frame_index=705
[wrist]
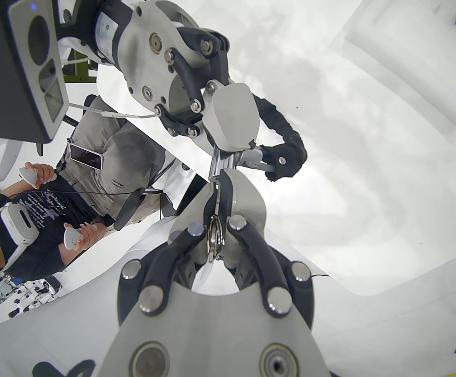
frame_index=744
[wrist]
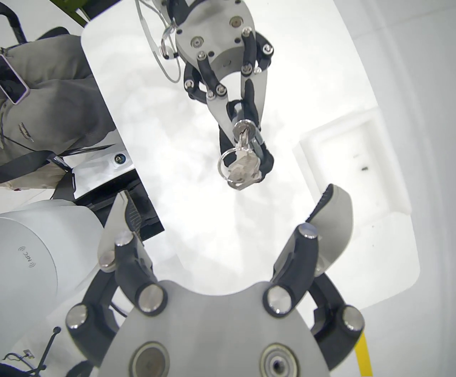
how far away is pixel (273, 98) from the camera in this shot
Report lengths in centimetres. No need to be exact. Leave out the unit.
39
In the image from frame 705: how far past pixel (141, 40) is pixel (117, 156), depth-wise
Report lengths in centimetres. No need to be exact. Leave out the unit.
52
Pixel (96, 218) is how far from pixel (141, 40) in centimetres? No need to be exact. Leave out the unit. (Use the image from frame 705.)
88
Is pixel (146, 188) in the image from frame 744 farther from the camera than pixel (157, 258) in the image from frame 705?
yes
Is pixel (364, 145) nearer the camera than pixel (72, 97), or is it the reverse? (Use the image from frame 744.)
pixel (364, 145)
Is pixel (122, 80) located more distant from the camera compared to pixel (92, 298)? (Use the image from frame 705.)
yes
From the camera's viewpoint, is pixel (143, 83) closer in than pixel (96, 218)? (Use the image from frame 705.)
yes
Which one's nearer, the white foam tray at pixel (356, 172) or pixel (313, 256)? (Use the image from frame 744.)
pixel (313, 256)
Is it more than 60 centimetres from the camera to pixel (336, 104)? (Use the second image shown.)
no
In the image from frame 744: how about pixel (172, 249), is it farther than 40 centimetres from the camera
yes
